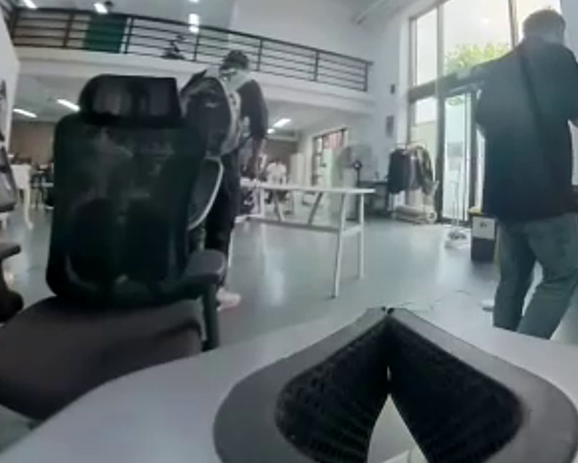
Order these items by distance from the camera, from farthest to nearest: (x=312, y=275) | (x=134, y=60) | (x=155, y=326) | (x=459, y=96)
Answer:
(x=134, y=60), (x=459, y=96), (x=312, y=275), (x=155, y=326)

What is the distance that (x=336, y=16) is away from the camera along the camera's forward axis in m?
5.581

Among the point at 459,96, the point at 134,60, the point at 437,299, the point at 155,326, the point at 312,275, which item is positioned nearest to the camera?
the point at 155,326

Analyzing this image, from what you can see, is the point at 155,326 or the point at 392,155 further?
the point at 392,155

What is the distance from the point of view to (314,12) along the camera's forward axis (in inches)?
217.03

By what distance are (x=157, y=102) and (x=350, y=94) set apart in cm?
570.3

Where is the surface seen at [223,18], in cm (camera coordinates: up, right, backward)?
(513.7, -196.7, -656.9)

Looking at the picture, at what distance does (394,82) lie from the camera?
16.856ft

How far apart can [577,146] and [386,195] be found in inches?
143.97

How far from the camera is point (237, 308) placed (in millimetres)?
2002

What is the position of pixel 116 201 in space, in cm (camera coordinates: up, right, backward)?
(7.2, -53.9, -93.7)

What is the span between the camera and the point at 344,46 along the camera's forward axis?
572.7 centimetres

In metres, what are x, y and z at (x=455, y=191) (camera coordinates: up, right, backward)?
(0.564, 2.645, -4.292)

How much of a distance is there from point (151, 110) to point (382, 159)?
211.72 inches

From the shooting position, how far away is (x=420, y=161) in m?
4.554

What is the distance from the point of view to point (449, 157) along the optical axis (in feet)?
14.245

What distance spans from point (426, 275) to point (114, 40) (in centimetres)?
647.7

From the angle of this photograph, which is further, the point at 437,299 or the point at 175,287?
the point at 437,299

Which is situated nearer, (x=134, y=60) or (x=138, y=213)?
(x=138, y=213)

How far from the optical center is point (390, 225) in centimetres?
471.2

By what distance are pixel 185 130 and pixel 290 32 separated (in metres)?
5.945

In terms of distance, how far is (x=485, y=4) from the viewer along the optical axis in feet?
10.154

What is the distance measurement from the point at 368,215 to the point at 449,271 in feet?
10.732
